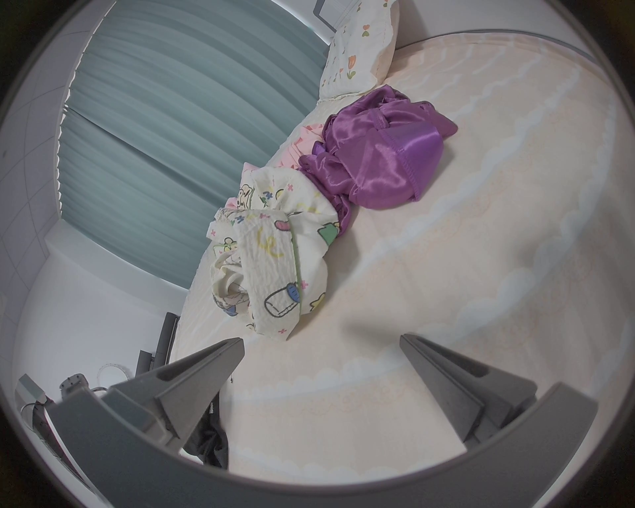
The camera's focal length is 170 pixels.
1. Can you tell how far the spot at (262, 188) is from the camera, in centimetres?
Approximately 18.8 centimetres.
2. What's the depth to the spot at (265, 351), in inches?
Approximately 7.3 inches.
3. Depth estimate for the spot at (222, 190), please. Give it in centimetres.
Approximately 140.0 centimetres.
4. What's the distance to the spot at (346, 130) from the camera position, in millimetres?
Approximately 175 millimetres.
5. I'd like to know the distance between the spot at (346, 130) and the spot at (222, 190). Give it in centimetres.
Approximately 158.4 centimetres.
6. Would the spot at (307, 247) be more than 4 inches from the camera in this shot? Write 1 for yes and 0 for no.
1
